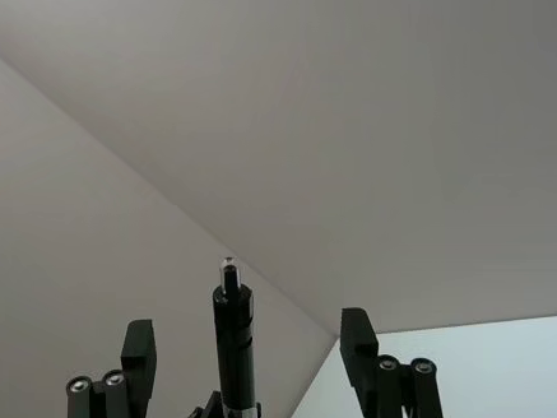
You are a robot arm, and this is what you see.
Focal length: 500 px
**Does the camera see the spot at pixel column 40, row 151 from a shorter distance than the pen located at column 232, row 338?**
no

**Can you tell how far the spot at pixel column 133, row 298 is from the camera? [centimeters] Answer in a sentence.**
From where the picture was taken, the spot at pixel column 133, row 298 is about 76cm away.

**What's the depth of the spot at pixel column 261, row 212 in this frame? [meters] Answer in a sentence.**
Seen from the camera, the spot at pixel column 261, row 212 lies at a depth of 0.69m.

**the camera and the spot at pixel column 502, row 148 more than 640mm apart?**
no

